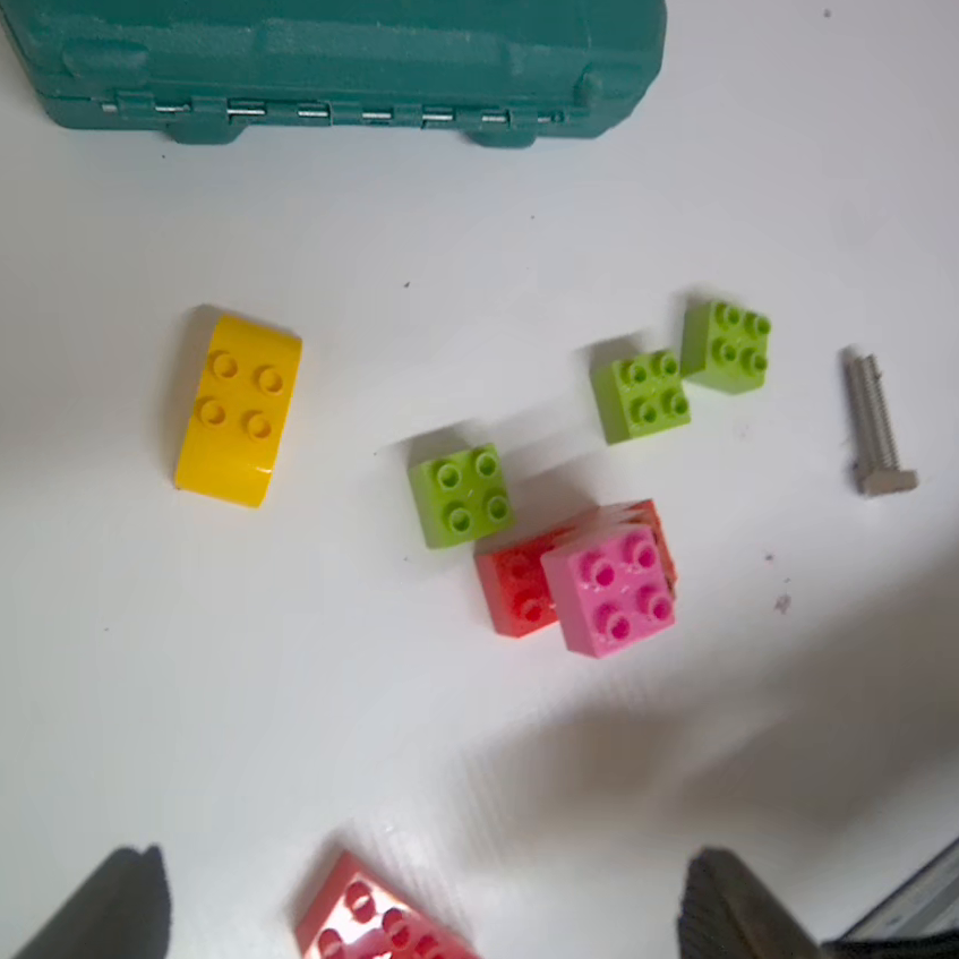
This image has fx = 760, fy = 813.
The yellow brick at (251, 364) width?
A. 0.031 metres
B. 0.018 metres
A

In the real world, how long is the yellow brick at (251, 364)?
A. 0.123 metres
B. 0.058 metres
B

